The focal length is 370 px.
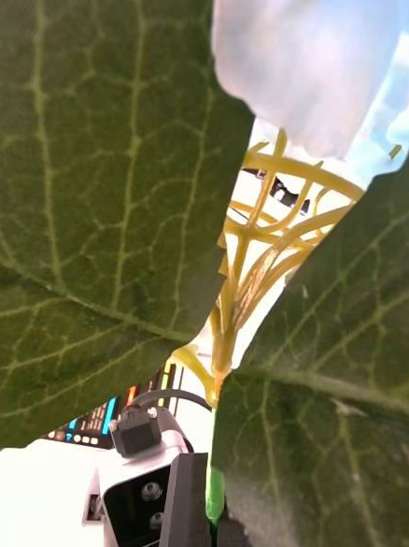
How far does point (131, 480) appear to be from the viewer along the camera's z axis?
0.157 metres

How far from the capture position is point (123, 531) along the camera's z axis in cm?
16.1

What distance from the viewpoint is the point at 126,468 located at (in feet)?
0.536

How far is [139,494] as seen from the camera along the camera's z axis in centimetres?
15.9

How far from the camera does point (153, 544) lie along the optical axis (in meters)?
0.170

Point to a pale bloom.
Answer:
(304,56)

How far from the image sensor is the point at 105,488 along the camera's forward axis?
0.510 feet
